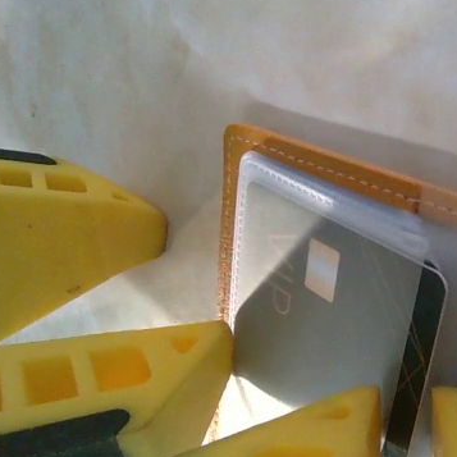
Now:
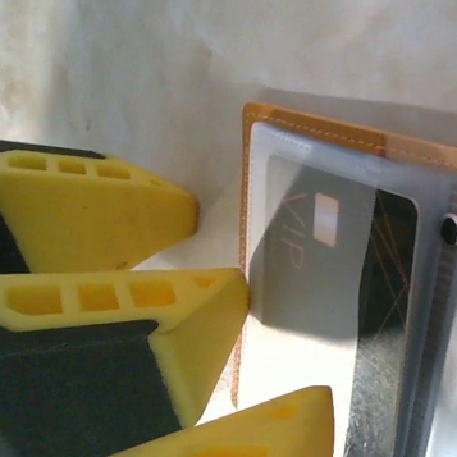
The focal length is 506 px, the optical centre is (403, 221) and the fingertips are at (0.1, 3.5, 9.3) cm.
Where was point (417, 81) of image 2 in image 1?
[451, 119]
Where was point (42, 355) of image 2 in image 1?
out of view
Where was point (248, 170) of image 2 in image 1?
[235, 205]
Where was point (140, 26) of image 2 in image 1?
[100, 4]
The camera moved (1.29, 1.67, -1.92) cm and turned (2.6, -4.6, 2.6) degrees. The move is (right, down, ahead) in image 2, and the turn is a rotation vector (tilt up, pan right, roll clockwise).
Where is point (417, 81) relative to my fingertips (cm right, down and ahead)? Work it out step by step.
Match in image 1: (451, 119)
Lens distortion: small
Corrected for the turn = (451, 119) rotated by (-2.6, 4.6, -2.6) degrees = (488, 139)
Disparity in x = 488 − 417 = 71 px
Pixels from centre = 488 − 403 = 85 px
Depth = (focal length × move right − pixels from centre × move ahead) ÷ disparity = (506 × 1.29 − 85 × (-1.92)) ÷ 71 = (652.74 − (-163.2)) ÷ 71 = 815.94 ÷ 71 = 11.5 cm
Right of the camera = (x − centre x) × depth ÷ focal length = (417 − 403) × 11.5 ÷ 506 = 0.3 cm
Down from the camera = (y − centre y) × depth ÷ focal length = (81 − 221) × 11.5 ÷ 506 = -3.2 cm
Offset = (right, down, depth) − fingertips = (0.3, -3.2, 11.5) − (0.1, 3.5, 9.3) = (0.2, -6.7, 2.2) cm
Between the fingers? no
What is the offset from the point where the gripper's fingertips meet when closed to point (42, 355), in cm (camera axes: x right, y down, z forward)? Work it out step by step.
Match in image 1: out of view, so can't triangulate
Depth ≈ 9.4 cm
Right of the camera = (x − centre x) × depth ÷ focal length = (42 − 403) × 9.4 ÷ 506 = -6.7 cm
Down from the camera = (y − centre y) × depth ÷ focal length = (355 − 221) × 9.4 ÷ 506 = 2.5 cm
Offset = (right, down, depth) − fingertips = (-6.7, 2.5, 9.4) − (0.1, 3.5, 9.3) = (-6.8, -1.0, 0.1) cm
Between the fingers? no
